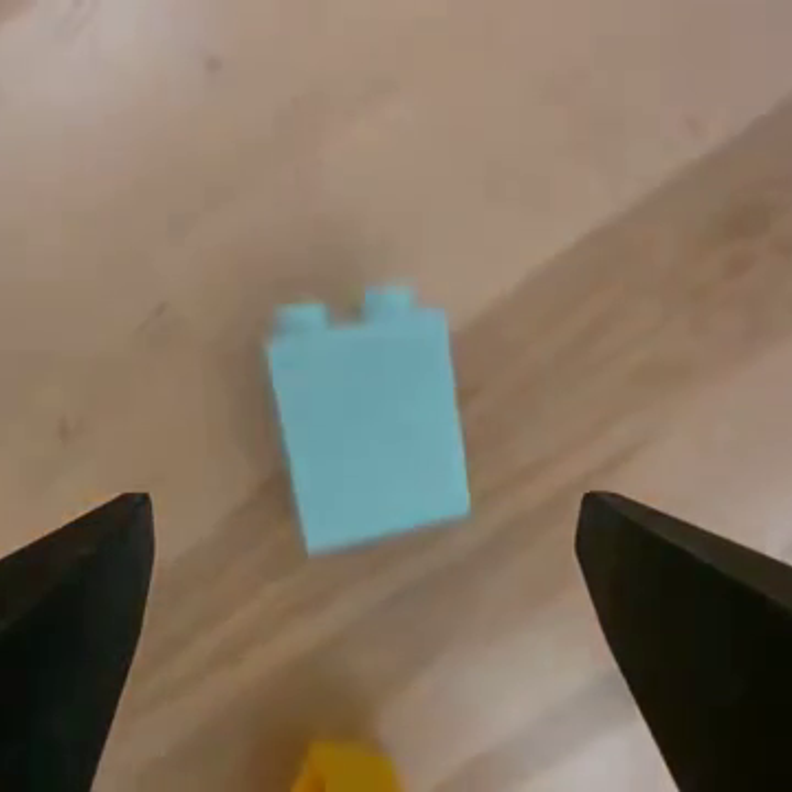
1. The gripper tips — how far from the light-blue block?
2.1 cm
